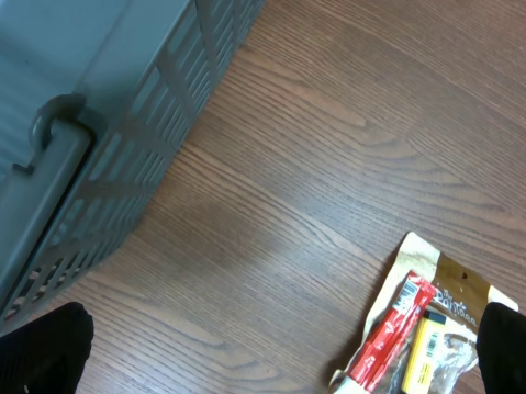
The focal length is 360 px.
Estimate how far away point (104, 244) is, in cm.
26.8
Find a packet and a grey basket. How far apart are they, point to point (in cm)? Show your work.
Packet: pixel (465, 293), depth ≈ 38.1 cm
Grey basket: pixel (47, 164), depth ≈ 11.2 cm
Gap in the image plane ≈ 29.7 cm
Depth gap = 38.1 - 11.2 = 26.9 cm
Distance = sqrt(gap in the image plane^2 + depth gap^2) = sqrt(29.7^2 + 26.9^2) = 40.1 cm
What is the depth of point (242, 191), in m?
0.382
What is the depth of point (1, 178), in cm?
34.5
